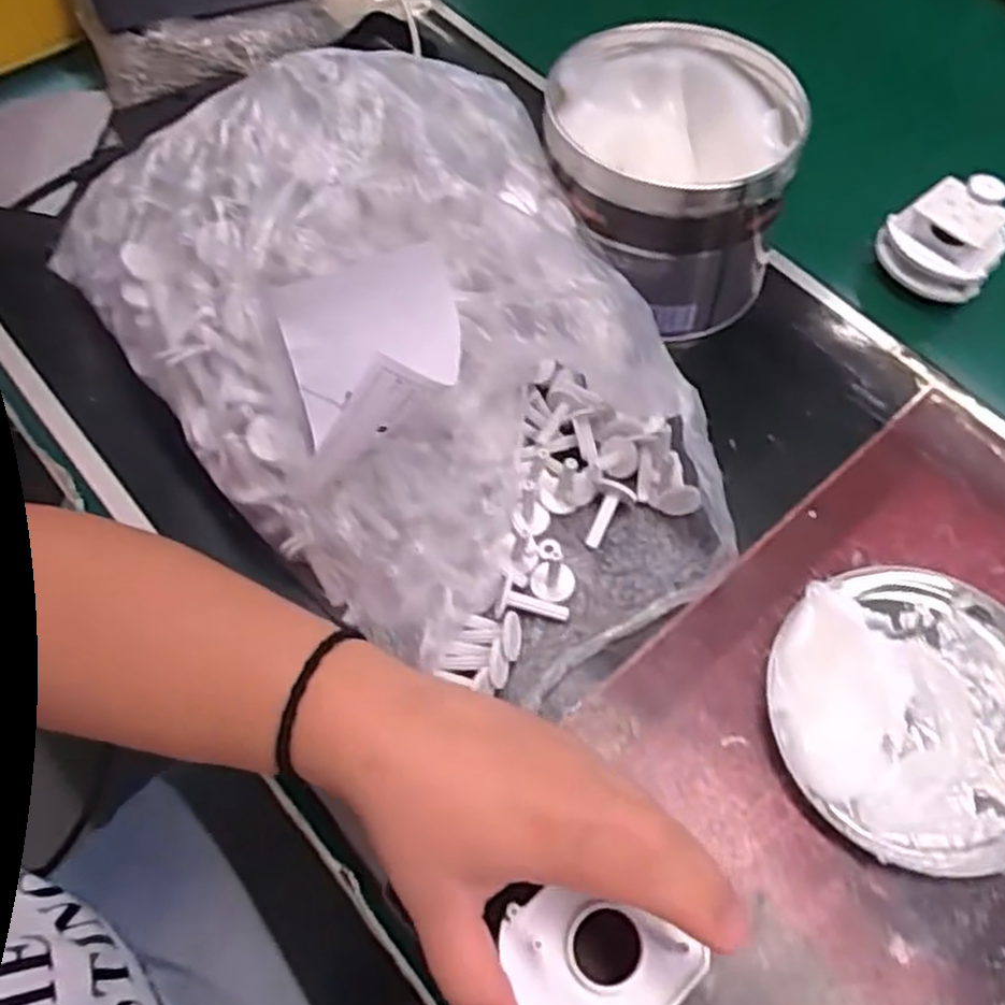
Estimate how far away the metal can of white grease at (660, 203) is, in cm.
44.3
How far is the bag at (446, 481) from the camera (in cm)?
37.0
